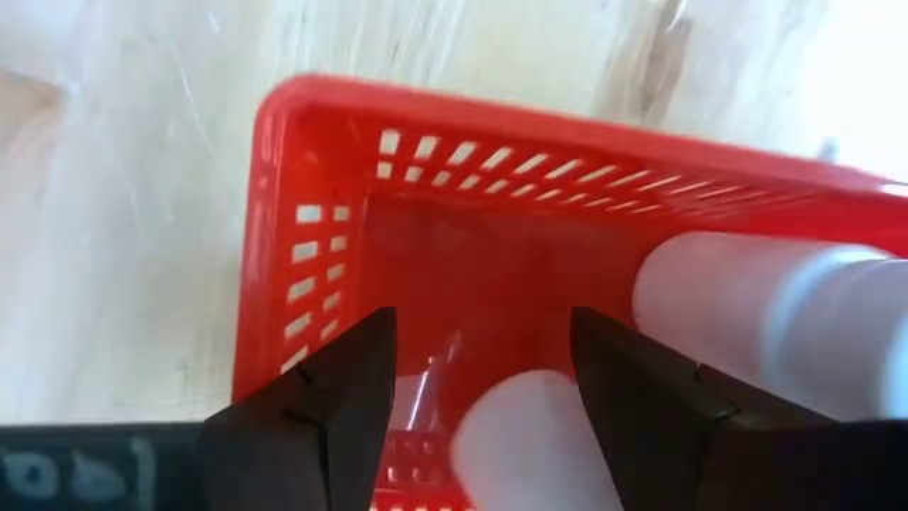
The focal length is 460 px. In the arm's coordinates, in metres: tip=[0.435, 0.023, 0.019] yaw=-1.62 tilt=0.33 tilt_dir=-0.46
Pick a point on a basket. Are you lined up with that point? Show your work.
Basket: at (477, 213)
Where the gripper would land: (480, 316)
Error right in the image ~ -0.001 m
Error up in the image ~ 0.029 m
Image right, in the arm's axes = (cos(yaw), sin(yaw)) = (cos(-1.62), sin(-1.62)) = (-0.049, -0.999)
Image up, in the arm's axes = (-sin(yaw), cos(yaw)) = (0.999, -0.049)
Move = error right * image right + error up * image up = -0.001 * (-0.049, -0.999) + 0.029 * (0.999, -0.049) = (0.029, 0.000) m
Goal = tip + move = (0.435, 0.023) + (0.029, 0.000) = (0.464, 0.023) m
Distance to move = sqrt(0.029**2 + 0.000**2) = 0.029 m
Lined up (within 0.02 m)? 0.029 >= 0.02, so no
